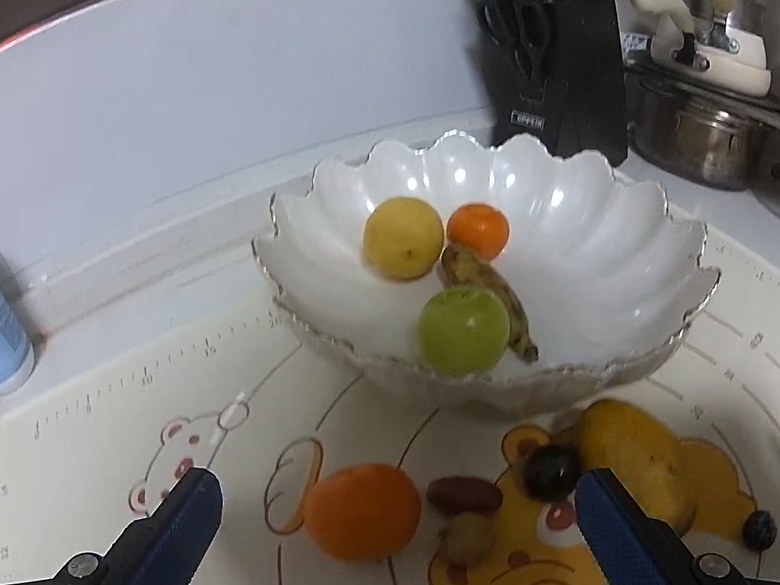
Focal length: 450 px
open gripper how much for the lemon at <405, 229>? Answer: My estimate is 2.0 inches.
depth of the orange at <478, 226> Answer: Approximately 11.9 inches.
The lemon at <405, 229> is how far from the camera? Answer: 11.0 inches.
